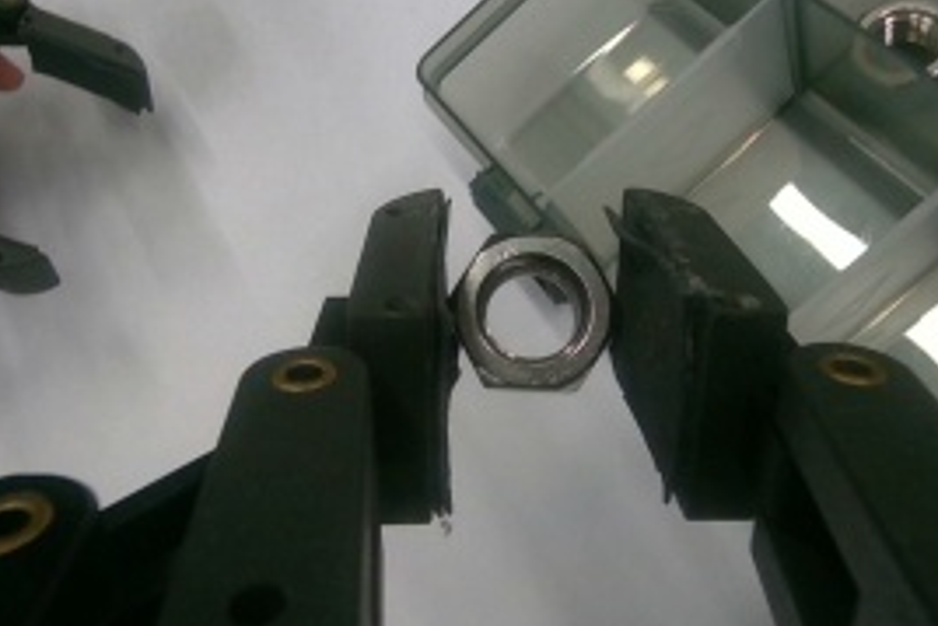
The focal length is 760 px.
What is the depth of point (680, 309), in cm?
7.9
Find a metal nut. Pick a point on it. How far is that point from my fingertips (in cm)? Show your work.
Where the fingertips would meet: pixel (538, 316), depth ≈ 11.2 cm
Metal nut: pixel (547, 260), depth ≈ 9.7 cm
Ahead = object depth − fingertip depth = 9.7 − 11.2 = -1.5 cm
Right of the fingertips ≈ 0.0 cm
Down from the fingertips ≈ -0.8 cm
Straight-line distance = √(ahead² + right² + down²) = √((-1.5)² + 0.0² + (-0.8)²) = 1.7 cm
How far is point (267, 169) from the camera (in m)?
0.24
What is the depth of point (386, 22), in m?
0.24
